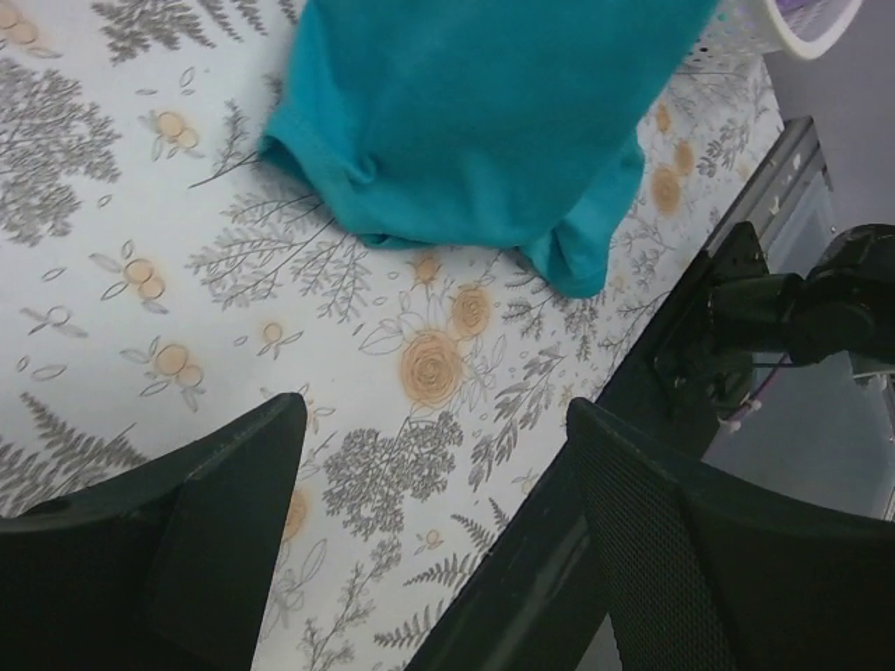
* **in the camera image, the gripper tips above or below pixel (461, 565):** above
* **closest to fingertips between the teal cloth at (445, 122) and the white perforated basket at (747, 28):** teal cloth
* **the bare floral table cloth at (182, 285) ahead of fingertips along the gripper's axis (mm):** 76
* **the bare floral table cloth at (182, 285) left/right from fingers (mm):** left: 102
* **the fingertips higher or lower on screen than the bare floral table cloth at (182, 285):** lower
